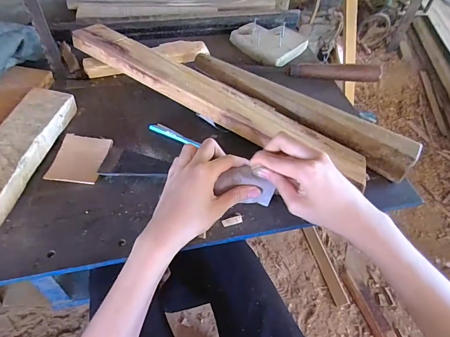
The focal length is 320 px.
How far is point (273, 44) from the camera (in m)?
0.588
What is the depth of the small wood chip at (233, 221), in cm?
37.0
